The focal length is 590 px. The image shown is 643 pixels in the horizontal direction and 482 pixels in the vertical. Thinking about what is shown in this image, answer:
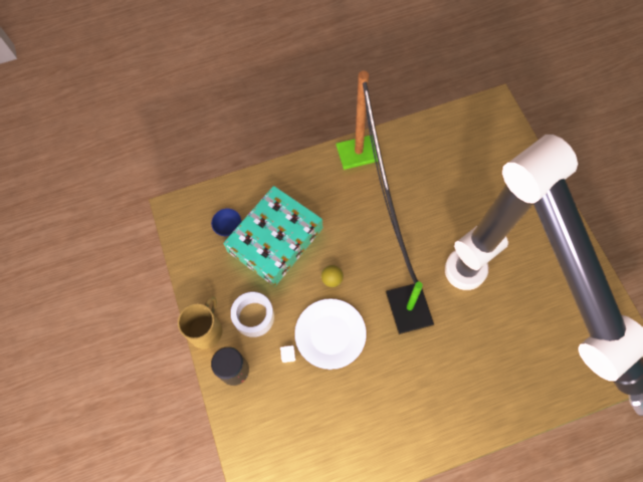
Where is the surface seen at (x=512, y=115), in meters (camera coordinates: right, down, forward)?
(0.551, -0.360, 1.691)

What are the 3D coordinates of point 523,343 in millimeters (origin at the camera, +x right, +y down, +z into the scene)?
(498, 253, 1446)

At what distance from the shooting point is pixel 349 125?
2.633m

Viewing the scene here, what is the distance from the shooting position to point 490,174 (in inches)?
63.89

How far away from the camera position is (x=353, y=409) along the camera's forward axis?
1.399 meters

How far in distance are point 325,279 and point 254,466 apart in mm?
469

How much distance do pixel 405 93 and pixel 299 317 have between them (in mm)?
1558

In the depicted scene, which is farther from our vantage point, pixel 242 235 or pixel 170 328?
pixel 170 328

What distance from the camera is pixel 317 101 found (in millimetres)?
2684

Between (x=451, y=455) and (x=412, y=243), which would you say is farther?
(x=412, y=243)

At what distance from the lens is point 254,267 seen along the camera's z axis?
148.8cm

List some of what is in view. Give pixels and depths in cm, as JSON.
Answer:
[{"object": "box", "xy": [273, 235], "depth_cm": 150.2}, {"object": "plate", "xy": [330, 333], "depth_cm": 146.4}, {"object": "ball", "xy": [332, 275], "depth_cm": 146.7}]

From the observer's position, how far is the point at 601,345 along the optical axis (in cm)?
100.9

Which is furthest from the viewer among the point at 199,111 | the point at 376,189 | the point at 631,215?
the point at 199,111

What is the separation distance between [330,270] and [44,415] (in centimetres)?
140.5

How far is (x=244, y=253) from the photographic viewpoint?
148.6 centimetres

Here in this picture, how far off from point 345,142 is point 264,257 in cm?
42.2

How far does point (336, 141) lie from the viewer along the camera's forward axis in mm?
1676
